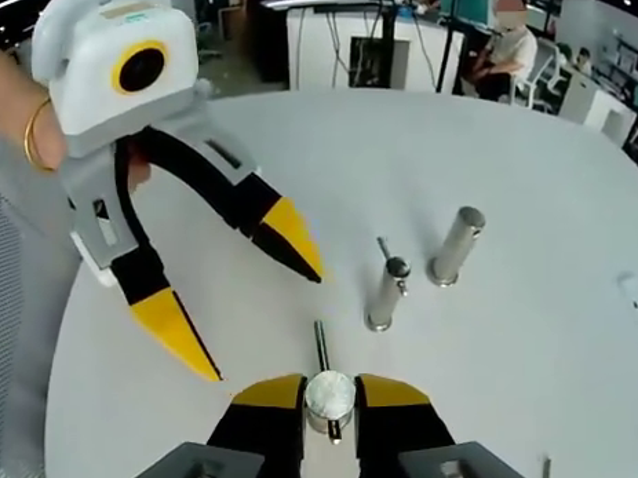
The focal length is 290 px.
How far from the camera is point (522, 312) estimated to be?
188mm

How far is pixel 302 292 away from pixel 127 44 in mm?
183

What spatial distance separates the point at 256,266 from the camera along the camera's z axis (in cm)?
21.9

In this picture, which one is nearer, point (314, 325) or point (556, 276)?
point (314, 325)

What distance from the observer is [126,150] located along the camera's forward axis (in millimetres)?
123

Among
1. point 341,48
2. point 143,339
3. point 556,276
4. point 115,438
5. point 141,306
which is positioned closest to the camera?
point 141,306

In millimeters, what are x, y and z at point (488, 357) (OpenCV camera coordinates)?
(118, 81, 167)

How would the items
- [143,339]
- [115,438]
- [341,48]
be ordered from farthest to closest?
[341,48] > [143,339] > [115,438]

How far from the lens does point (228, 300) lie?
0.20 meters

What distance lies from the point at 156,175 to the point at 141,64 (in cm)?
24.3

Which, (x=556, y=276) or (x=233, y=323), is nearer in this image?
(x=233, y=323)

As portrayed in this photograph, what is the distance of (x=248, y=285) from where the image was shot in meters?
0.21

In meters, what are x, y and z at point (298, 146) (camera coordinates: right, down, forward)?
(-0.024, -0.108, 0.331)

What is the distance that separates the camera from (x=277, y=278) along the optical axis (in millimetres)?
212

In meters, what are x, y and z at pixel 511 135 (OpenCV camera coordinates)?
(0.323, -0.175, 0.392)

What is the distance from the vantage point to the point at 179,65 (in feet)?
0.36

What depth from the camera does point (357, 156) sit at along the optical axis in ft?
1.04

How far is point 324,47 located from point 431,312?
1.87 metres

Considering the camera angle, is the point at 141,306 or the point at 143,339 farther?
the point at 143,339

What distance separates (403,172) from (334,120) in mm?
139

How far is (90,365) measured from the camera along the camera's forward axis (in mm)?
155

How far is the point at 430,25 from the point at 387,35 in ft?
4.58

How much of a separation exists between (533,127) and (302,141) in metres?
0.47
